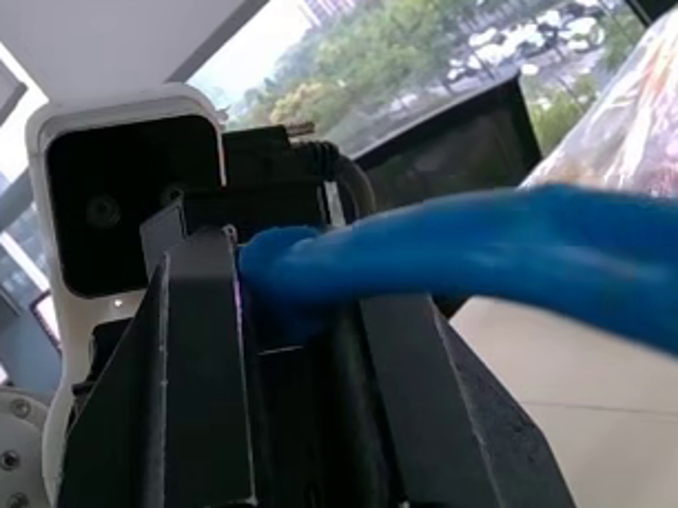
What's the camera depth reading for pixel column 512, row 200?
0.08 m.

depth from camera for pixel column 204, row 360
0.07 m.

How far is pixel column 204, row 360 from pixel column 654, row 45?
0.50 m.

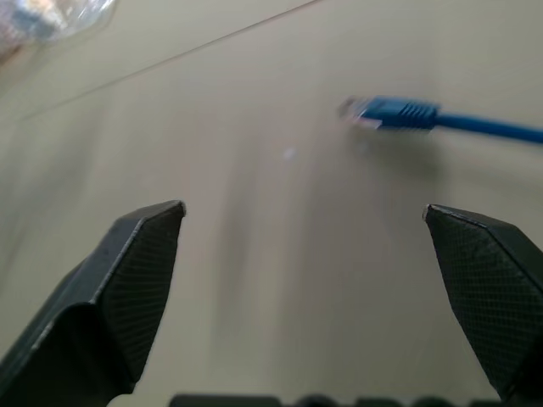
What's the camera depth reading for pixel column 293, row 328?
0.14 m.

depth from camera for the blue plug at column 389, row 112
0.14 m.

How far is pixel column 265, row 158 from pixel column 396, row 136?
0.07 m.

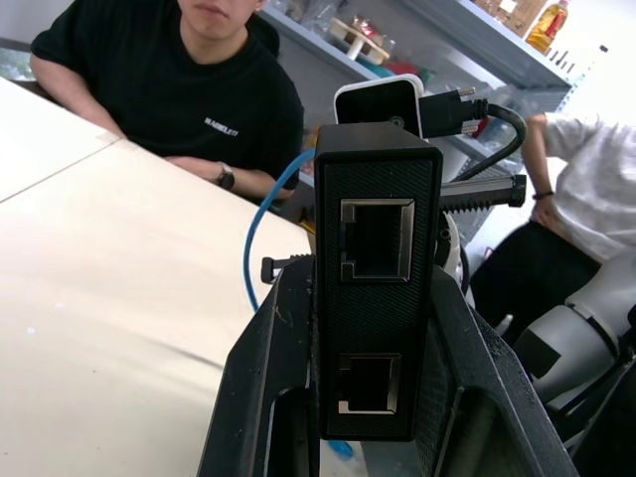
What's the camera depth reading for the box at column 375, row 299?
0.07 m.

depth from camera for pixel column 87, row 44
0.81 m.

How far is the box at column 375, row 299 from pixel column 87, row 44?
0.98 m.

